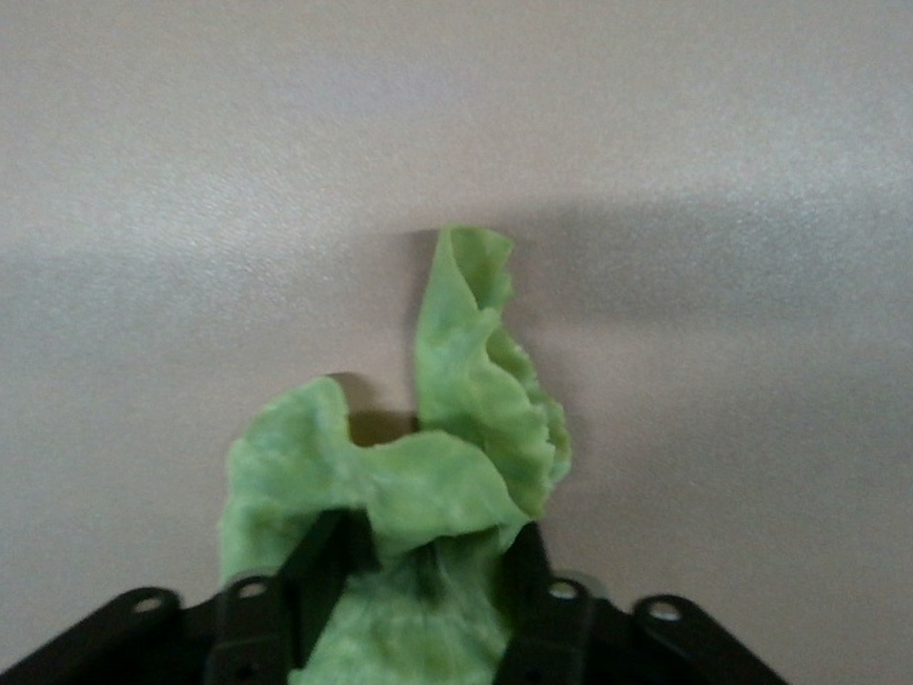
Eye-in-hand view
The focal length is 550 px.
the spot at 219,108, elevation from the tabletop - 0.0cm
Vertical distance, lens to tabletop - 14.4cm
